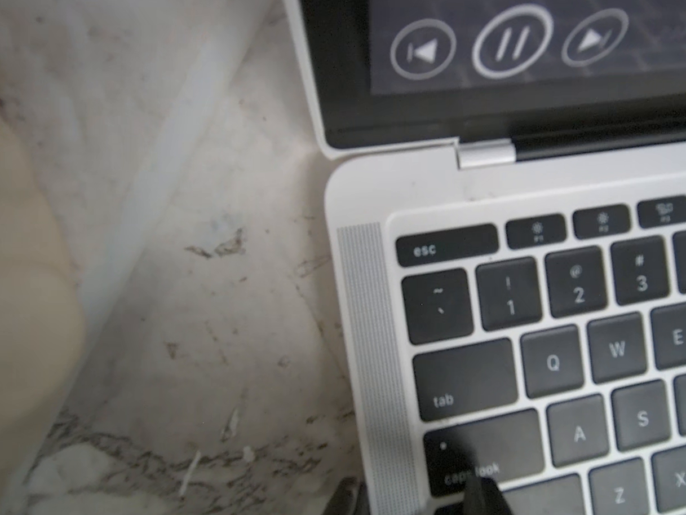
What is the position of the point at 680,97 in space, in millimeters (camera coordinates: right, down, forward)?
(82, -37, 81)

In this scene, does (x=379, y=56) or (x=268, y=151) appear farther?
(x=268, y=151)

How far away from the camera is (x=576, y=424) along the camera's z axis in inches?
3.51

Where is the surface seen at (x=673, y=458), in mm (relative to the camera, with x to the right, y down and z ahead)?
(91, 52, 87)

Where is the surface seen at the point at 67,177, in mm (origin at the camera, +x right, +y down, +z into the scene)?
(-61, -17, 101)

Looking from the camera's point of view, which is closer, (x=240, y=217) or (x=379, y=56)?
(x=379, y=56)

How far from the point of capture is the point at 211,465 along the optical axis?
10.2 cm

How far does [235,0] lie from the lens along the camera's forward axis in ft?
0.341

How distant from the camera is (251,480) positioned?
101 mm

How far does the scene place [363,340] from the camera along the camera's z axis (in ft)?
0.311

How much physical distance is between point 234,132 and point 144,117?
0.020 meters

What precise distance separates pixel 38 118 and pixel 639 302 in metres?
0.153

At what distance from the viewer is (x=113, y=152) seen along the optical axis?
0.334ft

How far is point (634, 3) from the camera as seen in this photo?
5.8 cm

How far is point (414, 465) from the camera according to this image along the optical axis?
9.1 cm

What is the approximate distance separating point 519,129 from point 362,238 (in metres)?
0.048

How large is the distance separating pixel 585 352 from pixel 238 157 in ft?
0.335

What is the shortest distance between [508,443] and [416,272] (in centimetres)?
4.8

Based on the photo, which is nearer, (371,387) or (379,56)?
(379,56)

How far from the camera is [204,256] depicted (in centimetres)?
10.3

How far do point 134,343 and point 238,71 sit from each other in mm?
68
